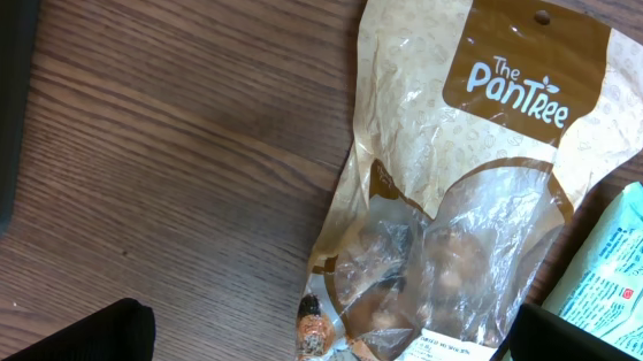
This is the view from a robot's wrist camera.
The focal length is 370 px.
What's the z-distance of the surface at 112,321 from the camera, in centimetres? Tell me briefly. From the lens, the surface at 112,321 is about 8.2 centimetres away.
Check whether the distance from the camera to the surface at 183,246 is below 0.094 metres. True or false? False
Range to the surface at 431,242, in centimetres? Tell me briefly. The range from the camera to the surface at 431,242 is 17.5 centimetres.
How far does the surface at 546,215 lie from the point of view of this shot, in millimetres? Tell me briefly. From the lens, the surface at 546,215 is about 182 millimetres away.
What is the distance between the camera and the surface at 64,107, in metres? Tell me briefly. In camera coordinates, the surface at 64,107 has a depth of 0.213 metres.
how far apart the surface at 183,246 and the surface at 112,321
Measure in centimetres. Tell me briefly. A string stretched from the surface at 183,246 to the surface at 112,321 would measure 15.0 centimetres.
